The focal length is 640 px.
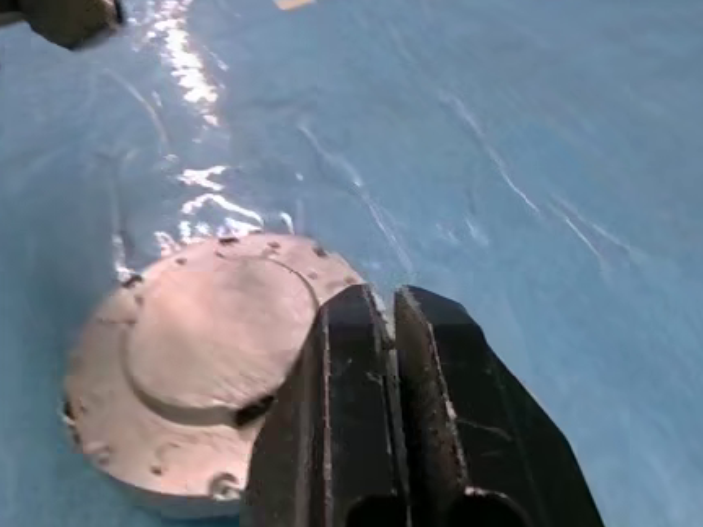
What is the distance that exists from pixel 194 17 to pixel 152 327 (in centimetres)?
34.9

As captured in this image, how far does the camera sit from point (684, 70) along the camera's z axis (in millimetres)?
310

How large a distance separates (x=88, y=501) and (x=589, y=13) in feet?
1.15

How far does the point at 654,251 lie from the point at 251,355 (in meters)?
0.15

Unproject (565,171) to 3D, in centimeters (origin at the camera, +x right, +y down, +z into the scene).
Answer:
(8.9, -3.8, 27.2)

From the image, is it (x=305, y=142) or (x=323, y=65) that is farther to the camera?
(x=323, y=65)

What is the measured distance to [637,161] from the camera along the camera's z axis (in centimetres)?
27.0

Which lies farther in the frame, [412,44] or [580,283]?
[412,44]

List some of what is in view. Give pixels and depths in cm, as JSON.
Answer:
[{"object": "round grey motor housing", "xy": [147, 480], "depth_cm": 16.7}]

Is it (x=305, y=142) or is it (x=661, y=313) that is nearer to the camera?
(x=661, y=313)

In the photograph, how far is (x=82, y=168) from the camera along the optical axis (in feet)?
1.14

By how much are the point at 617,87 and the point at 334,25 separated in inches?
7.38

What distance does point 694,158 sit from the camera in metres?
0.27

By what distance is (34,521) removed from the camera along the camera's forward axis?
0.665 ft

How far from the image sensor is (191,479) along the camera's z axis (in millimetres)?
166

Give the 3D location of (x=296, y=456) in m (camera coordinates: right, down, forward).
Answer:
(-0.006, 0.020, 0.065)

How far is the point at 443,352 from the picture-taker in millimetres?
76

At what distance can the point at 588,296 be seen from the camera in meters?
0.23
